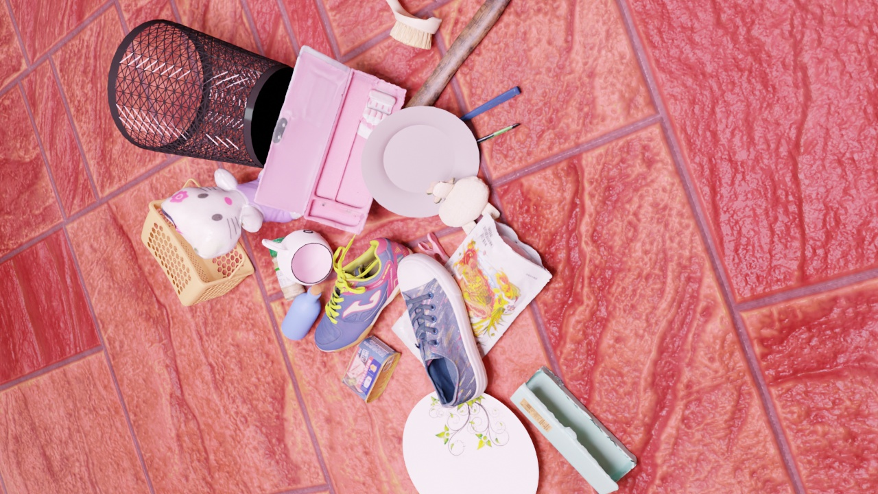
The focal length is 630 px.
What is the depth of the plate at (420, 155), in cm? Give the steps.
Endpoints: (361, 161), (480, 161)
True size ≈ 17.4 cm
Size in pixels = 480 - 361 = 119 px
Distance = focal length · true size / size in pixels = 630 · 17.4 / 119 = 92.1 cm
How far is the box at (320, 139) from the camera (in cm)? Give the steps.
Endpoints: (355, 69), (307, 220)
True size ≈ 23.1 cm
Size in pixels = √((355 - 307)² + (220 - 69)²) = 158 px
Distance = focal length · true size / size in pixels = 630 · 23.1 / 158 = 92.1 cm
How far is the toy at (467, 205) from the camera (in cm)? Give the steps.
Endpoints: (441, 181), (468, 234)
True size ≈ 8.7 cm
Size in pixels = √((468 - 441)² + (234 - 181)²) = 59 px
Distance = focal length · true size / size in pixels = 630 · 8.7 / 59 = 92.9 cm
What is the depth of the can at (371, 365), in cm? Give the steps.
Endpoints: (383, 342), (357, 394)
True size ≈ 9.7 cm
Size in pixels = √((383 - 357)² + (394 - 342)²) = 58 px
Distance = focal length · true size / size in pixels = 630 · 9.7 / 58 = 105.4 cm
